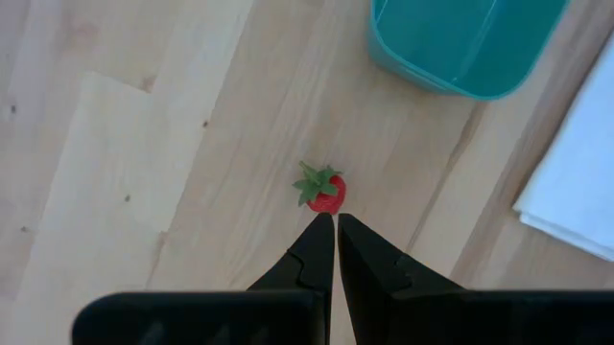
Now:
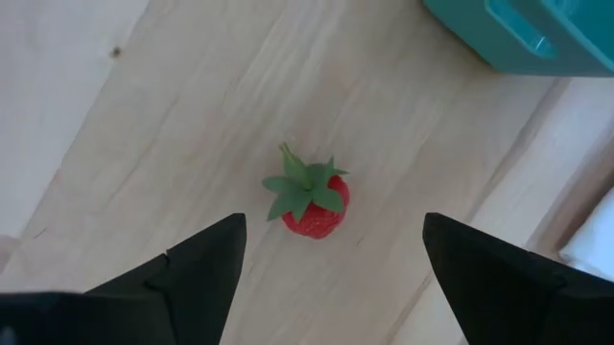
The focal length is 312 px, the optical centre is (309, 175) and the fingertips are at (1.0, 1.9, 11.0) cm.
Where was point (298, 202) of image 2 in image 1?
[313, 194]
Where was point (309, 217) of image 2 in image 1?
[319, 201]
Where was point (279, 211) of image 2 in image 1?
[304, 200]
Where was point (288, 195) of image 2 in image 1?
[308, 190]
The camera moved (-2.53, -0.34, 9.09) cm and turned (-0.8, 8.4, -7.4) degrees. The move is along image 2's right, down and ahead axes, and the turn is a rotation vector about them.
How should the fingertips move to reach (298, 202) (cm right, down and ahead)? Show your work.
Same point in image 1: (313, 194)
Lens distortion: small
Without the rotation = (313, 194) rotated by (0.8, -8.4, 7.4) degrees = (265, 187)
Parallax in x = 265 - 298 = -33 px
Pixels from centre = 265 - 309 = -44 px
Depth = (focal length * move right - pixels from centre * move ahead) / parallax = (312 * (-2.53) - (-44) * 9.09) / (-33) = (-789.36 - (-399.96)) / (-33) = -389.4 / (-33) = 11.8 cm
Right of the camera = (x - centre x) * depth / focal length = (298 - 309) * 11.8 / 312 = -0.4 cm
Down from the camera = (y - centre y) * depth / focal length = (202 - 175) * 11.8 / 312 = 1.0 cm
Offset = (right, down, depth) - fingertips = (-0.4, 1.0, 11.8) - (1.0, 1.9, 11.0) = (-1.4, -0.9, 0.8) cm
Would the fingertips close on that exact spot? maybe
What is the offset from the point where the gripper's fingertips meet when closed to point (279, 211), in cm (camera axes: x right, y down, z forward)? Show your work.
Same point in image 1: (304, 200)
Lens distortion: small
Without the rotation = (304, 200) rotated by (0.8, -8.4, 7.4) degrees = (255, 192)
Parallax in x = 255 - 279 = -24 px
Pixels from centre = 255 - 309 = -54 px
Depth = (focal length * move right - pixels from centre * move ahead) / parallax = (312 * (-2.53) - (-54) * 9.09) / (-24) = (-789.36 - (-490.86)) / (-24) = -298.5 / (-24) = 12.4 cm
Right of the camera = (x - centre x) * depth / focal length = (279 - 309) * 12.4 / 312 = -1.2 cm
Down from the camera = (y - centre y) * depth / focal length = (211 - 175) * 12.4 / 312 = 1.4 cm
Offset = (right, down, depth) - fingertips = (-1.2, 1.4, 12.4) - (1.0, 1.9, 11.0) = (-2.2, -0.5, 1.4) cm
Would the fingertips close on that exact spot? no
